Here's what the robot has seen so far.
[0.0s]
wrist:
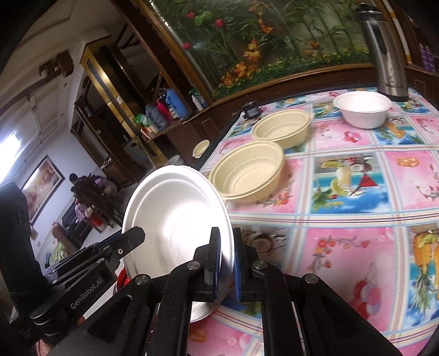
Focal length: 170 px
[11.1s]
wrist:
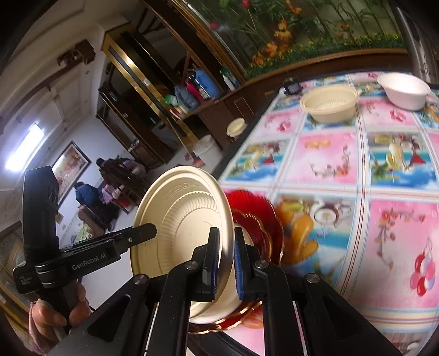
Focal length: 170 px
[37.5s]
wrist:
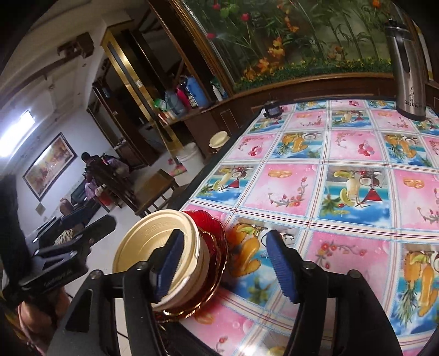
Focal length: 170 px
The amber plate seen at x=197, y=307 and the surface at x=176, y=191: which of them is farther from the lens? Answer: surface at x=176, y=191
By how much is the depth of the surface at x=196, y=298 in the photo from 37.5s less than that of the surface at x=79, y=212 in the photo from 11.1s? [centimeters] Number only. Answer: 288.6
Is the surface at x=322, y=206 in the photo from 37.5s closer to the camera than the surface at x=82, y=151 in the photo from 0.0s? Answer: Yes.
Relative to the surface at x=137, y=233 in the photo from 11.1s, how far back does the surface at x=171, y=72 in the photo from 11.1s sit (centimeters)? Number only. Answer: 163.3
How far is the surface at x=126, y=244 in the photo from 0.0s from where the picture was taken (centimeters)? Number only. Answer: 13.5
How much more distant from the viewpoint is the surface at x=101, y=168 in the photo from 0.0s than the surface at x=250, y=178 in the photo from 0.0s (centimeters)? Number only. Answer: 338.6
